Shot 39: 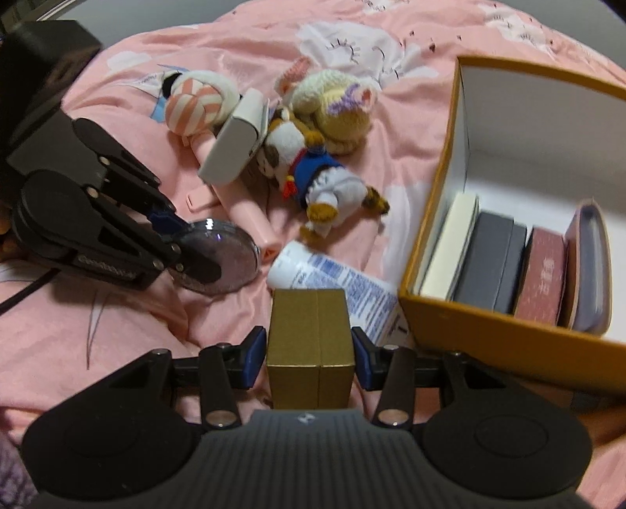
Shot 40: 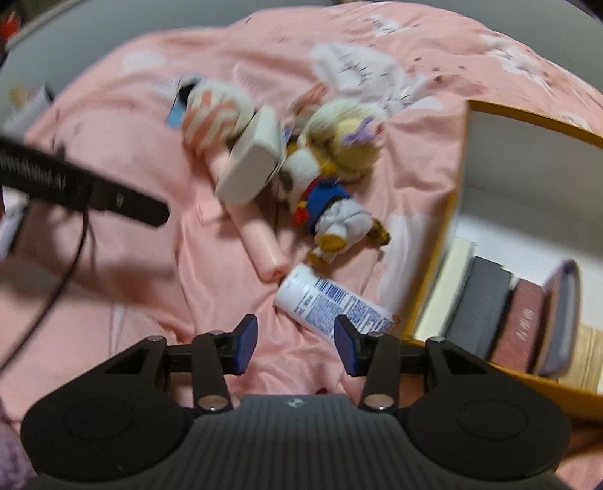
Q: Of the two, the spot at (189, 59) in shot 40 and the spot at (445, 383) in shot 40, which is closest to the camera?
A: The spot at (445, 383) in shot 40.
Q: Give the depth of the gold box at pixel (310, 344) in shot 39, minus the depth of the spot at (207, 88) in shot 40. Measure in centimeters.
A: -13.8 cm.
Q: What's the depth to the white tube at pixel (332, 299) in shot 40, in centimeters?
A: 22.3 cm.
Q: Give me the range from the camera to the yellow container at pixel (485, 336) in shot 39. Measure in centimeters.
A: 11.9 cm.
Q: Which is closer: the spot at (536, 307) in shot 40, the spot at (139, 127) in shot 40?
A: The spot at (536, 307) in shot 40.
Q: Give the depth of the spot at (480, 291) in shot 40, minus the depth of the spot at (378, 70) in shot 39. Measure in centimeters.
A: -18.4 cm.
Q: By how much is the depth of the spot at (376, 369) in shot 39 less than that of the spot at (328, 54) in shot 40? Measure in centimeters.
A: 26.4 cm.
